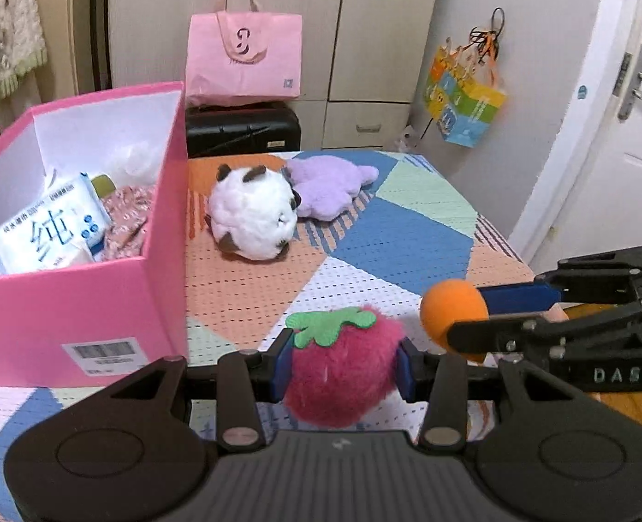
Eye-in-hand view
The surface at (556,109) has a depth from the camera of 60 centimetres.
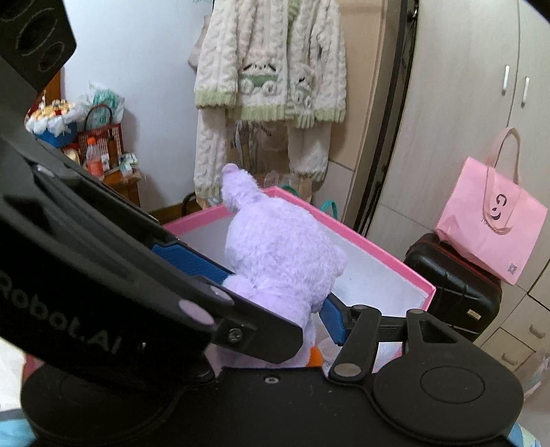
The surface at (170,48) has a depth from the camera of 94 centimetres.
